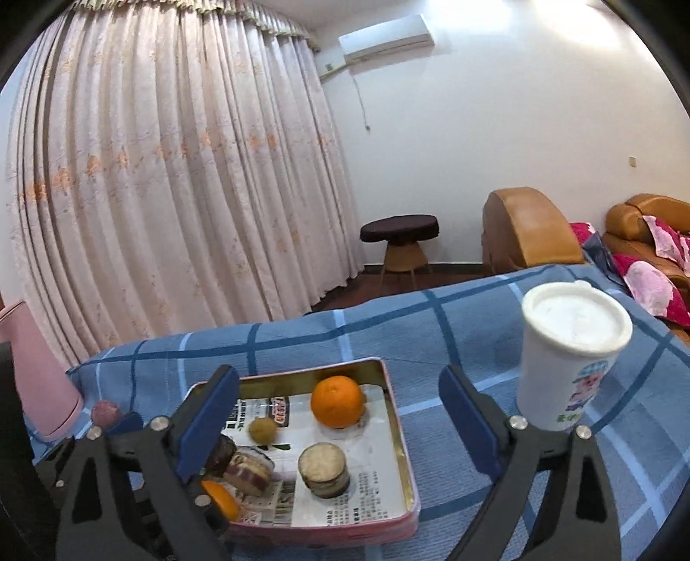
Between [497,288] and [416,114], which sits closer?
[497,288]

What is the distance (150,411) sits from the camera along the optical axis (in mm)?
256

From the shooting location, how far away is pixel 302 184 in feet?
6.091

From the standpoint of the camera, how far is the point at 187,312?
1124 millimetres

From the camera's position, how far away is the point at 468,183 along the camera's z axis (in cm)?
192.8

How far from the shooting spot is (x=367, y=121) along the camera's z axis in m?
2.015

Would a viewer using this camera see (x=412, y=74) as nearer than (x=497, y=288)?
No

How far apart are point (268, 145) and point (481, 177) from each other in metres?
1.715

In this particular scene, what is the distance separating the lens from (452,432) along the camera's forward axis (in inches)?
7.20

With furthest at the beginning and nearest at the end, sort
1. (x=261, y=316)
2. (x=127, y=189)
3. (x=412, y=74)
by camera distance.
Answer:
(x=412, y=74) > (x=261, y=316) > (x=127, y=189)

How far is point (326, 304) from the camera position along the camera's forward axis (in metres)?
2.127

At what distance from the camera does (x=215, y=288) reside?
125.3cm

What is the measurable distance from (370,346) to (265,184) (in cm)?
152.7

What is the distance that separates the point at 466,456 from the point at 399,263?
6.180 feet

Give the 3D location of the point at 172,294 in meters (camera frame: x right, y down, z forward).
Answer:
(-0.770, -0.002, 1.066)

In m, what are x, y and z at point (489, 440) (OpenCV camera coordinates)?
(0.047, 0.045, 0.063)

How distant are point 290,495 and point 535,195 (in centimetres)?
139.1
